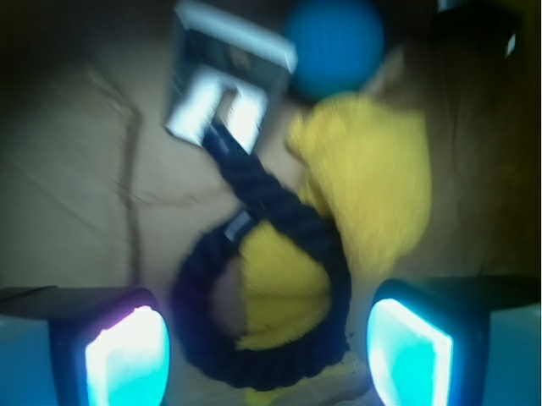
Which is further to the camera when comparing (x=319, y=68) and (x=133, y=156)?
(x=133, y=156)

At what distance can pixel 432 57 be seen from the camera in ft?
0.428

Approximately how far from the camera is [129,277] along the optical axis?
122 millimetres

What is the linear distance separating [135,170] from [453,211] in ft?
0.491

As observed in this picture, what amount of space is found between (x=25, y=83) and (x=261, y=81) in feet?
0.358

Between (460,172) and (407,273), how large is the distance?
5.4 centimetres

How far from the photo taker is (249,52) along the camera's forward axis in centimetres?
9.5

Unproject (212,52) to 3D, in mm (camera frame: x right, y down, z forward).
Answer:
(-17, -59, 105)

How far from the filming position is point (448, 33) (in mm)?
131

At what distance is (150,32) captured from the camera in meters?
0.123

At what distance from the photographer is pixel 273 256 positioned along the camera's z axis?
11.7cm

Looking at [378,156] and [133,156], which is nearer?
[378,156]

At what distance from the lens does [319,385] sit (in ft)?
0.408

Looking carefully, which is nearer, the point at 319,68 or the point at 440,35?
the point at 319,68

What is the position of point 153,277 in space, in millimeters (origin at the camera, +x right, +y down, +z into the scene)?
(-47, 32, 124)

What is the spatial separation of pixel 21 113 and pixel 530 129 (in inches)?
9.89

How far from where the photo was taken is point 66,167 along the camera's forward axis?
0.120 m

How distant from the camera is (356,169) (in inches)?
3.85

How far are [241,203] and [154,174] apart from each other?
42 mm

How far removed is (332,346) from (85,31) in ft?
0.588

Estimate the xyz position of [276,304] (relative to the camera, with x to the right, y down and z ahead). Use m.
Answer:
(0.008, 0.043, 0.124)
